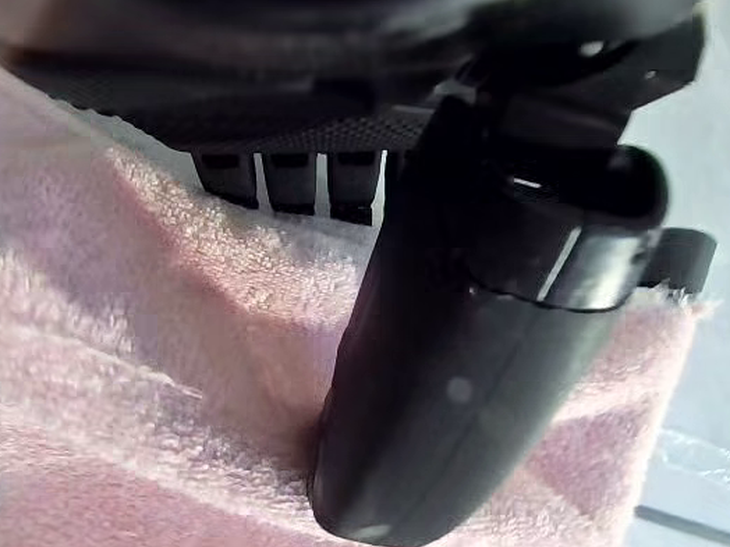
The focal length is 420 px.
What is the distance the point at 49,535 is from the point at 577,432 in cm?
12.1

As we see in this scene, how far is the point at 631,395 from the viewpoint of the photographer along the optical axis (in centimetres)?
10.9

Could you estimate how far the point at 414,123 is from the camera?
0.069 meters

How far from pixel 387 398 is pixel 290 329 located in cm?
4.3

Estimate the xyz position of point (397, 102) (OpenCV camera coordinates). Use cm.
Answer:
(0.5, -2.5, 6.1)

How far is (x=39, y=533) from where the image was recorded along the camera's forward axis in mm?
84

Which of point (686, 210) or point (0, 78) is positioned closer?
point (0, 78)

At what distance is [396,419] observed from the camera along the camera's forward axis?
6.4cm

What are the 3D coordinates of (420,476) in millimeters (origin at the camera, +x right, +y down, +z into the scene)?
(9, 33, 67)

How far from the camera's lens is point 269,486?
0.086 metres

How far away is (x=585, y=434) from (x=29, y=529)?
127 mm

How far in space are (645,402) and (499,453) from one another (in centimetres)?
7.0

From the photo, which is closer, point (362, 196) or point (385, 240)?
point (385, 240)

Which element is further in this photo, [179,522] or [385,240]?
[179,522]

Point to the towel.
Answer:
(128, 395)

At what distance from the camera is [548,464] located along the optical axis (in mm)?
102

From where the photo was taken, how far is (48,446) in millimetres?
85

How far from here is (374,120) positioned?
0.068 m
